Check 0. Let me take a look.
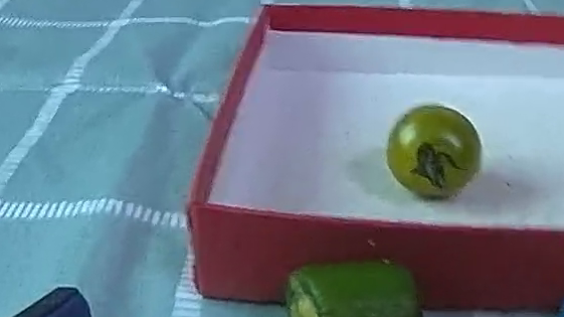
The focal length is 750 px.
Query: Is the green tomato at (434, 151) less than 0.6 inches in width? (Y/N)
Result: N.
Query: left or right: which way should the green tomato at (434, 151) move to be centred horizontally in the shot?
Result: Left.
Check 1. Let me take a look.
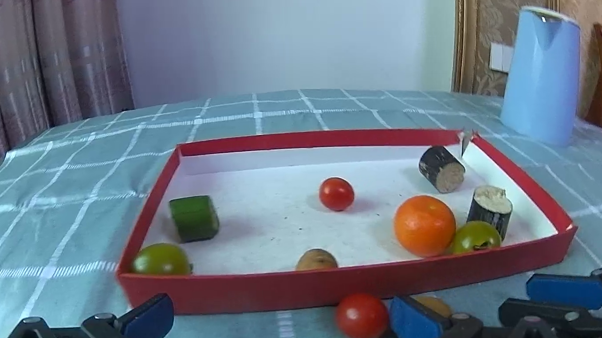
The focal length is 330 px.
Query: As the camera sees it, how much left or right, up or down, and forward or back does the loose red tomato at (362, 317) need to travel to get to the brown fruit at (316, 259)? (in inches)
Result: Left by 0.8 inches, up by 1.0 inches, forward by 1.0 inches.
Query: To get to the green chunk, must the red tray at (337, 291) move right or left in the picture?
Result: Left.
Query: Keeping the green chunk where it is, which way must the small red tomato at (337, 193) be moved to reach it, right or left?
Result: Left.
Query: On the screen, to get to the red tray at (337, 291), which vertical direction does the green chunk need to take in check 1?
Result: Down.
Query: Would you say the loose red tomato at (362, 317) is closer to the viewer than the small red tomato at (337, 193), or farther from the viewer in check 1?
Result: Closer.
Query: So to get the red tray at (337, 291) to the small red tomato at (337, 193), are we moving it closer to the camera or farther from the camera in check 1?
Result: Farther.
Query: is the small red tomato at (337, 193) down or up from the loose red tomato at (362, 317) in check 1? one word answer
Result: Up.
